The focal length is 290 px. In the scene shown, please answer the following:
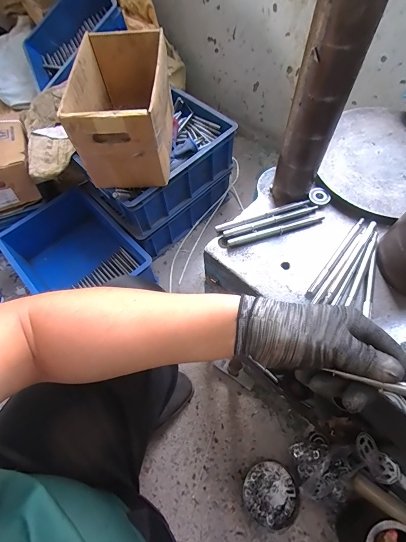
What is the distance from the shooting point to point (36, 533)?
9.98 inches

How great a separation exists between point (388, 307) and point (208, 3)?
1.150 m

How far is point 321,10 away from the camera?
0.934ft

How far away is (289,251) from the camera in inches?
18.24

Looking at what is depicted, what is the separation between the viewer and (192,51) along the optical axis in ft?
3.939

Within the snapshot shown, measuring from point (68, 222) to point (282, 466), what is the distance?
3.076 ft

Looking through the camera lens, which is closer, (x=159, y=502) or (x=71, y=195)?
(x=159, y=502)

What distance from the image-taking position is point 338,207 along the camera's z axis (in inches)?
19.40

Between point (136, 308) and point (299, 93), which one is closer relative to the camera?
point (136, 308)

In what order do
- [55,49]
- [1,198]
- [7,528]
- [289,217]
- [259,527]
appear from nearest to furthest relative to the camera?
[7,528] → [289,217] → [259,527] → [1,198] → [55,49]

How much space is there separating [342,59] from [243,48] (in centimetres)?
90.1

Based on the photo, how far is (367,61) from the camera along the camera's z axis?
2.620 feet

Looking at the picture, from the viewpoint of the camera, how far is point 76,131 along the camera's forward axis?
597mm

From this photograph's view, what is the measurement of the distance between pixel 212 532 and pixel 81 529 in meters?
0.532

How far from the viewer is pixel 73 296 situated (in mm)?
316

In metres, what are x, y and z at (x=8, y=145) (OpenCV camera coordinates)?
(-0.577, -0.372, 0.872)

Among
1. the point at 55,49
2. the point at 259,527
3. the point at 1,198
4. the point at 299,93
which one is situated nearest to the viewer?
the point at 299,93

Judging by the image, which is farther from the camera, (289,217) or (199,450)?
(199,450)

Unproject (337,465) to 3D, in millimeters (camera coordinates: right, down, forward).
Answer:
(299, 433, 654)

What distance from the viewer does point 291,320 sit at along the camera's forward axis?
0.268 meters

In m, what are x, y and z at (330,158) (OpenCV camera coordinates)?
(0.224, -0.198, 0.518)

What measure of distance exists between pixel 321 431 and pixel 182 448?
34.4 centimetres

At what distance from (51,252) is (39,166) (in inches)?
11.67
